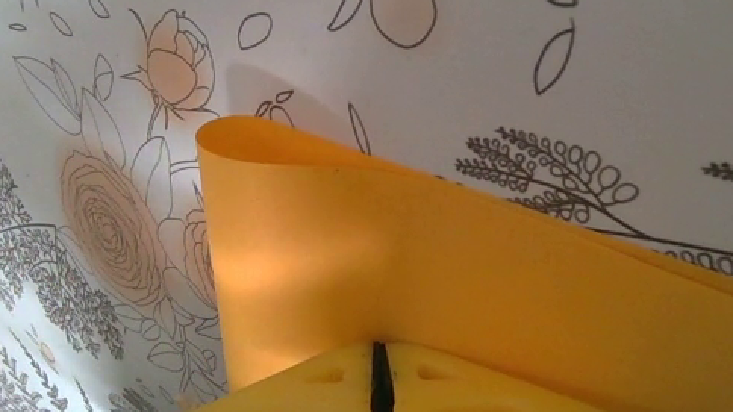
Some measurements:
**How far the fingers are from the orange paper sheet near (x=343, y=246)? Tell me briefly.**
From the end effector fingertips to the orange paper sheet near (x=343, y=246) it is 0.9 in.

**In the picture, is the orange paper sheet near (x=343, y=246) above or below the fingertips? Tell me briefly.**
The orange paper sheet near (x=343, y=246) appears above the fingertips in the picture.

